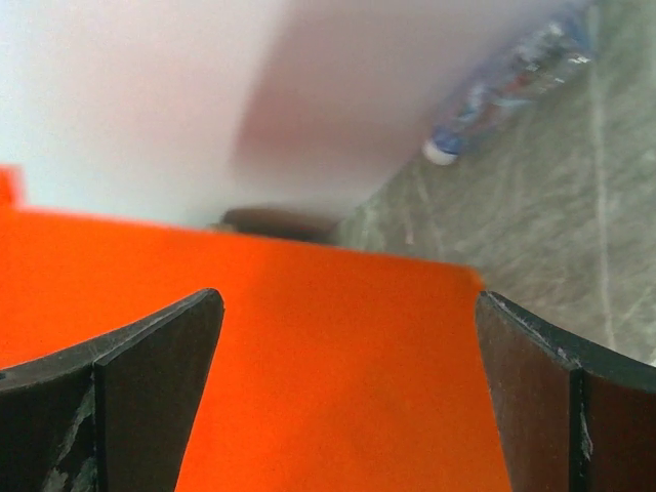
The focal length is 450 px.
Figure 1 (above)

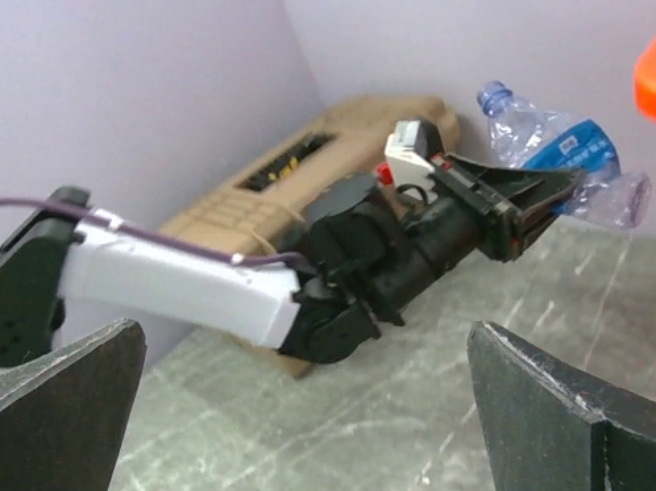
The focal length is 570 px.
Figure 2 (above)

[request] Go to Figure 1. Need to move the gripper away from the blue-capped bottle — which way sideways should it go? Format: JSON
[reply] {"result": "left"}
